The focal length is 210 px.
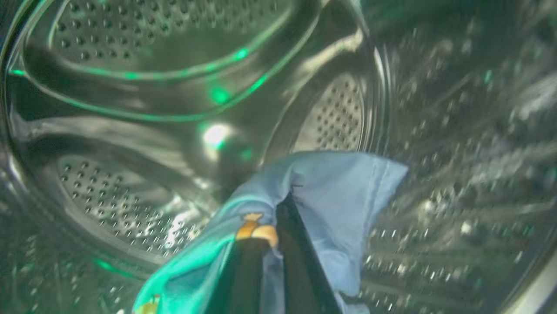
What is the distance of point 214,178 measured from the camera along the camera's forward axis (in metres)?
0.30

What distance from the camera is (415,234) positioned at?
0.27 metres

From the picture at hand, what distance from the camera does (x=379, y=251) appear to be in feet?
1.00

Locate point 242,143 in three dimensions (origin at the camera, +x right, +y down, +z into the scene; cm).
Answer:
(-5.1, -3.5, 29.9)

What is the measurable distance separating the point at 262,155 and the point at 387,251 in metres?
0.22

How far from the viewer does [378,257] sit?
30.4cm

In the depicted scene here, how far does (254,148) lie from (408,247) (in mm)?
247

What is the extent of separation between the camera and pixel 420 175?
289mm

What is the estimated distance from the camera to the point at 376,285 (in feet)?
0.94

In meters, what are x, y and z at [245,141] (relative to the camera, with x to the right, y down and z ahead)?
(-0.047, -0.038, 0.300)

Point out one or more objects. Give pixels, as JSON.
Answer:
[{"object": "drum", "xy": [131, 196]}, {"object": "clothes", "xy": [339, 196]}]

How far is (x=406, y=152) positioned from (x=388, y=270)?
0.17 meters

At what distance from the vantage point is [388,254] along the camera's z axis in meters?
0.29

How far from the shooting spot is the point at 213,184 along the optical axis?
30.0 cm
